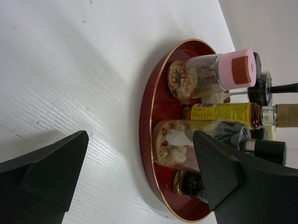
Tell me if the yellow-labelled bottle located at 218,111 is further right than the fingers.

Yes

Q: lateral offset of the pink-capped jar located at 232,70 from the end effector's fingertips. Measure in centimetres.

Right by 10.7 cm

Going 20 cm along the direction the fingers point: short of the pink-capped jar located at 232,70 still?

No

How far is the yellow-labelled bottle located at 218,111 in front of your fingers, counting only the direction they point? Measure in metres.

~0.084 m

